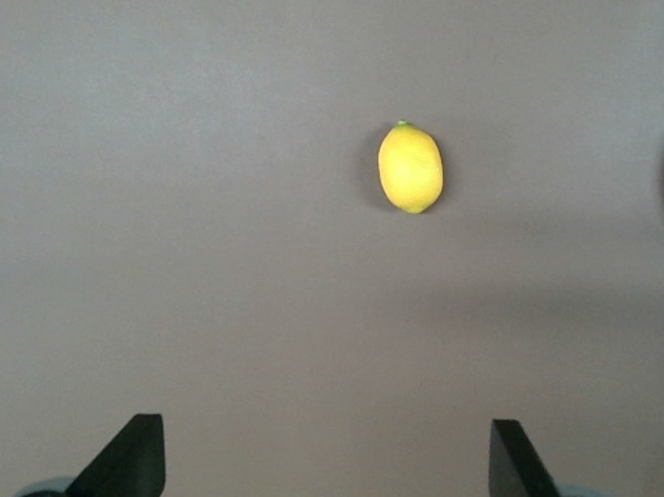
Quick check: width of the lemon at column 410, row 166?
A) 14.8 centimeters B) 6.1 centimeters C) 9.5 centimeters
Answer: B
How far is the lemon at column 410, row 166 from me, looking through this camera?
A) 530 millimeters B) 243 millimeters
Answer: A
